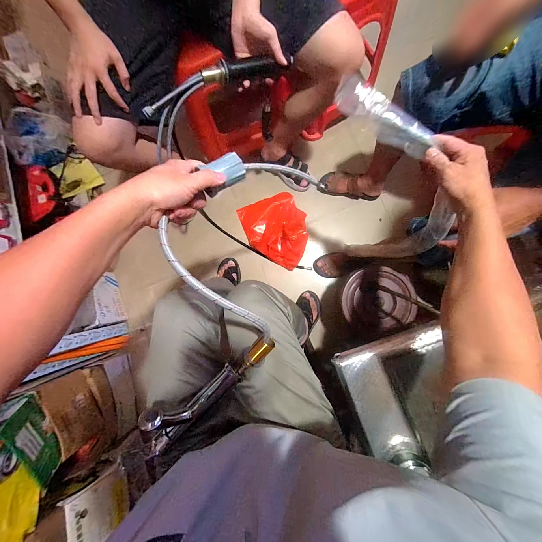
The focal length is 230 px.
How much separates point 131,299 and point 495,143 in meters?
1.413

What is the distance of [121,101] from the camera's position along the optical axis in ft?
1.778

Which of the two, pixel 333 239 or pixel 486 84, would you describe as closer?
pixel 486 84

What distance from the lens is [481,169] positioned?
361 mm

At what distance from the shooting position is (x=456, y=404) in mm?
257

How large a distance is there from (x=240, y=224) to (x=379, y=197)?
2.075ft

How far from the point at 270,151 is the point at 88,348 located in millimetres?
1057

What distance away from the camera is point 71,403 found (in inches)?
29.96

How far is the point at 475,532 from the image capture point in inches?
6.26

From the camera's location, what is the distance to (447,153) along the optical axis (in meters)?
0.386

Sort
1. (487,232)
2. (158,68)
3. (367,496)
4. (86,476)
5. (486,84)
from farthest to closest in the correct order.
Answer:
1. (86,476)
2. (158,68)
3. (486,84)
4. (487,232)
5. (367,496)

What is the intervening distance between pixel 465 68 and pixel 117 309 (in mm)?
1368

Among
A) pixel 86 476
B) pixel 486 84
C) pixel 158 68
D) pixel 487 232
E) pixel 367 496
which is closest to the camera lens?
pixel 367 496

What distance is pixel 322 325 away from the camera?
97.4cm

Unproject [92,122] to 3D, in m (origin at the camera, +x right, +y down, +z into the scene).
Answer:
(-0.414, -0.343, 0.533)

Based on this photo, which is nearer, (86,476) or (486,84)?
(486,84)

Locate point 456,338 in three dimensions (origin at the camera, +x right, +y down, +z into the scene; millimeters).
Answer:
(263, 95, 325)

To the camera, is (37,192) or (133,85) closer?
(133,85)

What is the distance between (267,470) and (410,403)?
15.41 inches

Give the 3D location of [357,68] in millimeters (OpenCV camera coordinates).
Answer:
(225, -527, 600)

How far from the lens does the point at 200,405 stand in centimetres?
44.3

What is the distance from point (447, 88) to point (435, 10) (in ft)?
3.415

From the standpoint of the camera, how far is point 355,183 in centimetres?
95.4
